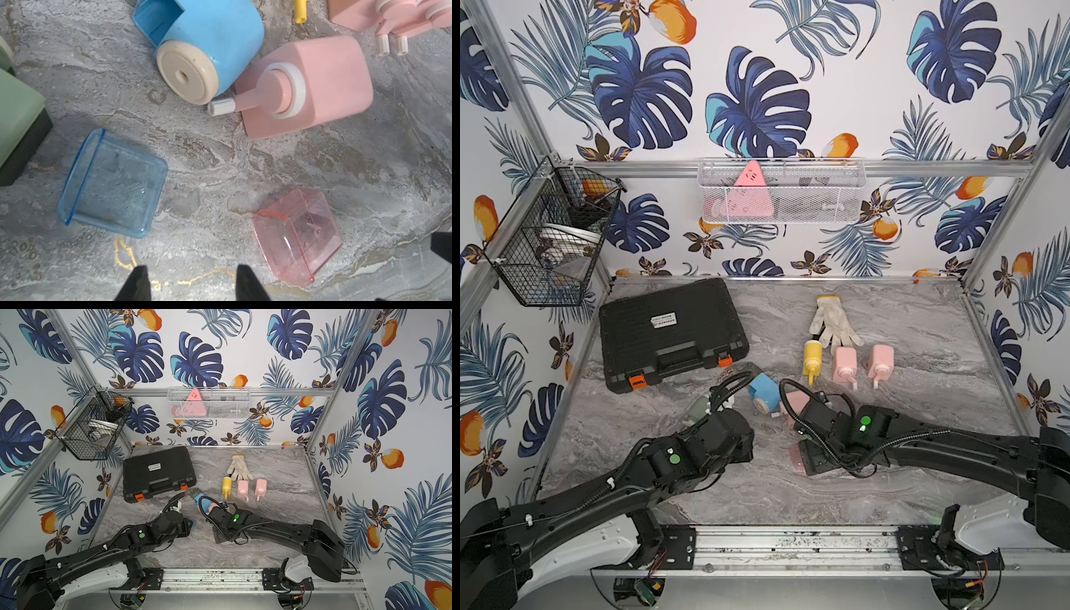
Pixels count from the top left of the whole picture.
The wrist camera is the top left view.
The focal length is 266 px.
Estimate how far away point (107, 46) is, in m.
0.20
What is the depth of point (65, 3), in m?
0.19
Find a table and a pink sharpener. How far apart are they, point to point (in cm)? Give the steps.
Table: at (395, 174), depth ≈ 30.3 cm
Pink sharpener: at (312, 87), depth ≈ 16.2 cm
Difference across the image ≈ 17.4 cm
Depth difference = 30.3 - 16.2 = 14.1 cm
Total distance = sqrt(difference across the image^2 + depth difference^2) = sqrt(17.4^2 + 14.1^2) = 22.4 cm
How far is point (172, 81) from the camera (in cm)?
19.4
